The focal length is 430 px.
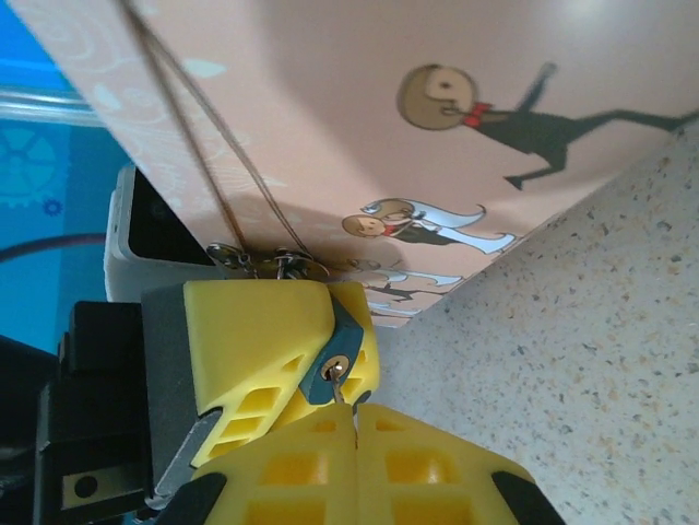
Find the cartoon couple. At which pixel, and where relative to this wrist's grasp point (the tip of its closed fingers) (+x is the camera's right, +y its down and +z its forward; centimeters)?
(427,106), offset (0.9, -5.6, -3.6)

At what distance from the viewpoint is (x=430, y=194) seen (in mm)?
80

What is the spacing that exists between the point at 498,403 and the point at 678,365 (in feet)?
0.32

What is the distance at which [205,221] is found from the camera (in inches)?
4.06

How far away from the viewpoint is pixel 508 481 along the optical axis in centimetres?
6.1

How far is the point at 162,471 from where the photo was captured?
110 mm

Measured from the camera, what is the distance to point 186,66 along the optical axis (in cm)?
5.3

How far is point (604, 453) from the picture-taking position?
150 millimetres

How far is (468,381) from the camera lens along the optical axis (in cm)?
23.9

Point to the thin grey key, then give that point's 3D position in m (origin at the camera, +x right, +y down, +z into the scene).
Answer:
[338, 387], at (-0.003, 0.032, 0.112)

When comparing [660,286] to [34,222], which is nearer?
[660,286]

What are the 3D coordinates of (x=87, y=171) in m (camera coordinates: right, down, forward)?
(-0.458, -0.166, 0.737)

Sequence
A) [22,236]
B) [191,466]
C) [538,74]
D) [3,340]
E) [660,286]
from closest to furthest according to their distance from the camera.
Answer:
1. [538,74]
2. [191,466]
3. [660,286]
4. [3,340]
5. [22,236]

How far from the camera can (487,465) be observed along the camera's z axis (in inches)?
2.58

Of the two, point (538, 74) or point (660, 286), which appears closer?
point (538, 74)

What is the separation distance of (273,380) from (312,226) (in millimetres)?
38

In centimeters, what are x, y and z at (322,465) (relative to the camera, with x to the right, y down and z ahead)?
(-0.5, 3.3, 7.2)

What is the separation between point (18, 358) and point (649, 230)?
0.25 m

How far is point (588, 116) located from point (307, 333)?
72 mm
